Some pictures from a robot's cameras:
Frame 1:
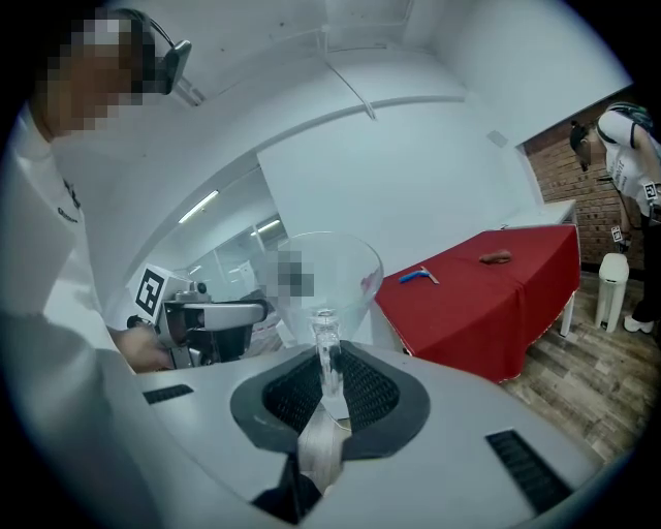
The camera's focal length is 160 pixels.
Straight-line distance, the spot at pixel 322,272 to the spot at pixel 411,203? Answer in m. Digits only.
1.215
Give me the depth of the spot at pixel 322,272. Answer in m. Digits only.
0.138
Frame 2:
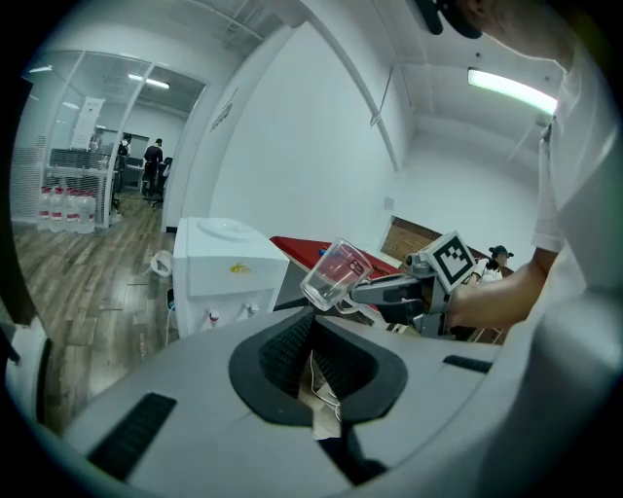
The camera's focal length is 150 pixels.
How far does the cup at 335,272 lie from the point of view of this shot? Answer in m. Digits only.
0.208
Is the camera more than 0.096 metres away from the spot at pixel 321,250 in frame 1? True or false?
true
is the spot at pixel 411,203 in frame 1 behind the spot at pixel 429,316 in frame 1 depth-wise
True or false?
true
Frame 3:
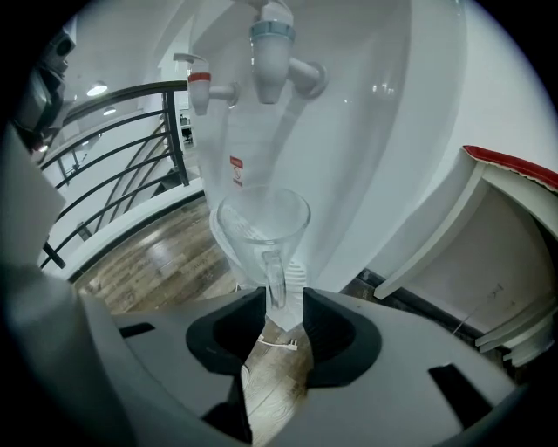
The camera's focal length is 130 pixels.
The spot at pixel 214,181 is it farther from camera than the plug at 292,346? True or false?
false
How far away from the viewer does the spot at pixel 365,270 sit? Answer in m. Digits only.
0.646
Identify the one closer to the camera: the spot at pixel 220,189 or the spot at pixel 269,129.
spot at pixel 269,129
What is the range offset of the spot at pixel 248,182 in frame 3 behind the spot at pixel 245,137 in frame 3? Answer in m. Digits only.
0.038
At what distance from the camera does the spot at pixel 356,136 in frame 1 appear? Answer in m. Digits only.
1.049
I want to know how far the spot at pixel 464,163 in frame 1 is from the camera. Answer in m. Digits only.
1.015
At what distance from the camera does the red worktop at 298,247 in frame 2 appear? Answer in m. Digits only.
0.889
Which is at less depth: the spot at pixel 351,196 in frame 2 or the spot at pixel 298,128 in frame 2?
spot at pixel 298,128 in frame 2
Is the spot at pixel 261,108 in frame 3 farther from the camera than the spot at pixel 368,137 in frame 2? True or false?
false
